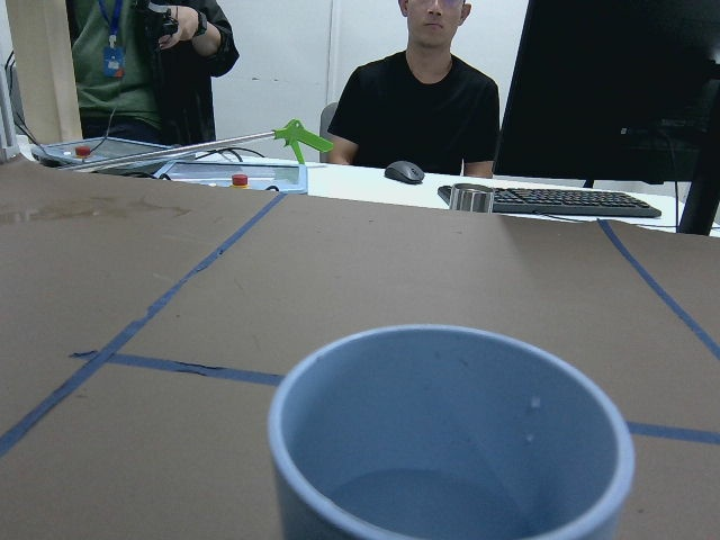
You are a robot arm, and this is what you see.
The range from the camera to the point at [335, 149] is 155.5 centimeters.
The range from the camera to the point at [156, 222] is 54.4 centimeters.
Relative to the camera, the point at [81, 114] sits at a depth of 155.6 centimeters.
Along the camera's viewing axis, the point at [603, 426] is 12.7 centimeters out.
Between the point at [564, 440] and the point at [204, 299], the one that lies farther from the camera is the point at [204, 299].
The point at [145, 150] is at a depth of 121.1 centimeters.
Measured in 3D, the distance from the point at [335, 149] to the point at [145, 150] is 55.4 centimeters.
